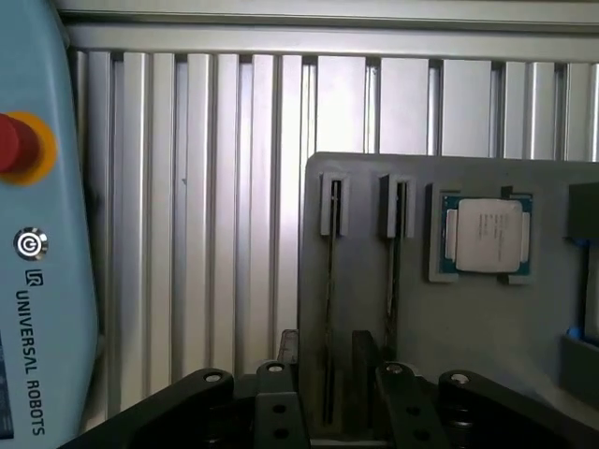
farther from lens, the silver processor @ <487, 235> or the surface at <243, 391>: silver processor @ <487, 235>
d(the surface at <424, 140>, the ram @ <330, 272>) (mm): 100
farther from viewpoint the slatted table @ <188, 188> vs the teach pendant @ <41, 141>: slatted table
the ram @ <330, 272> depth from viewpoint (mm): 221
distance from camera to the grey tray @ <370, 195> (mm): 222
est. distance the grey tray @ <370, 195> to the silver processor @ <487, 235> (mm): 70
